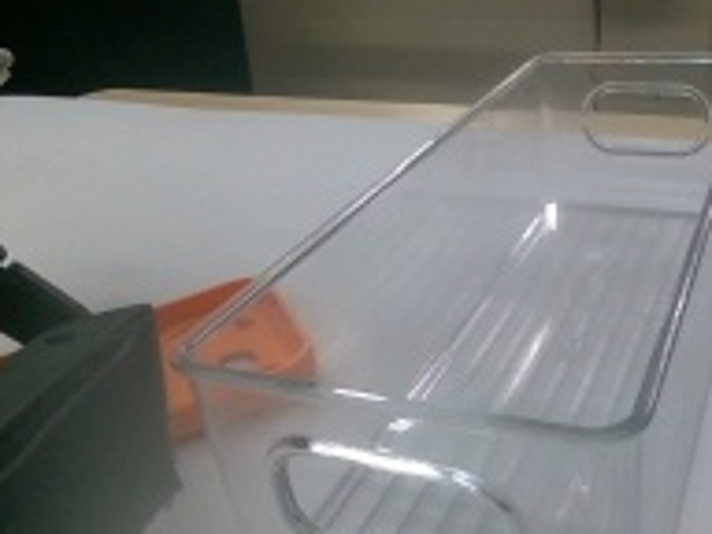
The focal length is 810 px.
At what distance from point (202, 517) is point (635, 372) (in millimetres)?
142

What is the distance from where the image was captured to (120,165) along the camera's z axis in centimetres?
53.8

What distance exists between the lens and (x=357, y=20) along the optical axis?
1742mm

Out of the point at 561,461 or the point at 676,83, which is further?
the point at 676,83

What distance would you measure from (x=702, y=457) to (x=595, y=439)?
0.11 metres

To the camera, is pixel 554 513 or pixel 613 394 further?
pixel 613 394

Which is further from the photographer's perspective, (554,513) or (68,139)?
(68,139)

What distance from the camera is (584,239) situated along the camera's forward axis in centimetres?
34.9

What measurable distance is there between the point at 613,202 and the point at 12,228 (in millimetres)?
319

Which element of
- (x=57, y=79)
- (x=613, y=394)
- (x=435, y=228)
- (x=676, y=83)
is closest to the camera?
(x=613, y=394)

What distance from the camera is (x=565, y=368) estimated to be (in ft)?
0.88

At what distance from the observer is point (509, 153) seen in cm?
32.8

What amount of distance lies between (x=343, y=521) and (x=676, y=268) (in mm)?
179

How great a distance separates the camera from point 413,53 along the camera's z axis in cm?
171.5

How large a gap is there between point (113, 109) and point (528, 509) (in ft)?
1.94

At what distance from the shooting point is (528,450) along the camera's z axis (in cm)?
13.5

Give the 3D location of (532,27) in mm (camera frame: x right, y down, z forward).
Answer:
(350, -472, 1559)

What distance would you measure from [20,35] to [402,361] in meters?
1.61

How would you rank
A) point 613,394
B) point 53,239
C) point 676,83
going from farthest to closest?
point 53,239 > point 676,83 > point 613,394

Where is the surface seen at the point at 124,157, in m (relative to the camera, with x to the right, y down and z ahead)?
(-0.147, -0.071, 0.552)

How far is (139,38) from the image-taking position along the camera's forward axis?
158.4cm

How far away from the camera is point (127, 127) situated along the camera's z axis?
0.61 m

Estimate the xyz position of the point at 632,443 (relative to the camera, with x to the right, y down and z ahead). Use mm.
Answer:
(45, 29, 125)
